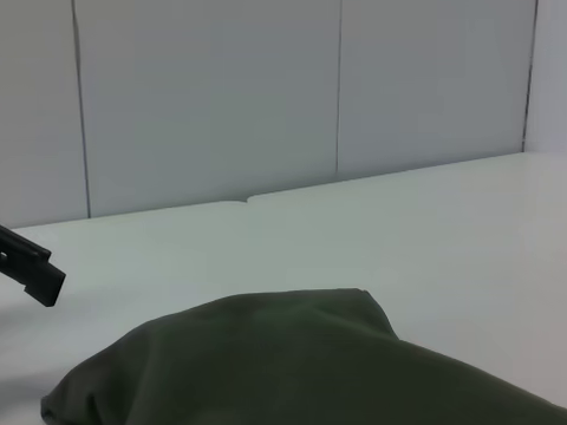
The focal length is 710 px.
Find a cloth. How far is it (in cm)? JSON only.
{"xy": [287, 401], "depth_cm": 39.0}
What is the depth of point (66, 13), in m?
0.828
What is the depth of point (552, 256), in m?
0.674
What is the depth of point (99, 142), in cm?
88.4
